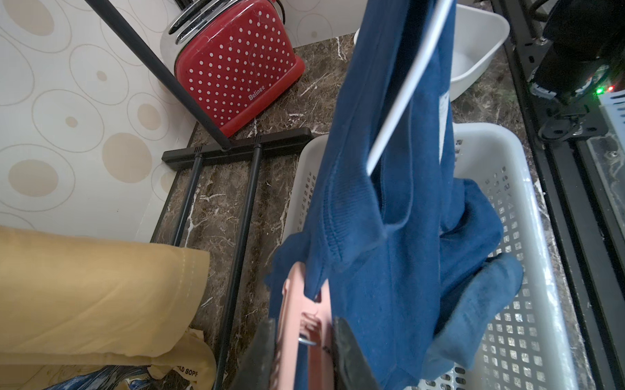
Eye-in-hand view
What distance separates the red dotted toaster at pixel (236, 65) from the point at (323, 33)?
A. 0.21 m B. 0.53 m C. 0.34 m D. 0.84 m
-> C.
What distance separates the point at (503, 318) from the pink clothespin at pixel (293, 295)?
A. 0.27 m B. 0.14 m
-> A.
What distance separates the point at (61, 136) from the point at (220, 204)?
A. 0.09 m B. 0.16 m C. 0.29 m
-> C.
What distance separates the point at (564, 227) from the point at (474, 47)?
A. 0.20 m B. 0.53 m C. 0.87 m D. 0.33 m
-> D.
i need the depth for the red dotted toaster at pixel (236, 65)
A. 0.47 m B. 0.70 m
-> A.
From this vantage point, how far off is the point at (220, 204)?
A. 0.50 m B. 1.61 m C. 0.89 m D. 0.27 m
-> A.
How far is the point at (219, 299) from me, looking through this camera?
A. 0.12 m B. 0.41 m C. 0.22 m
-> B.
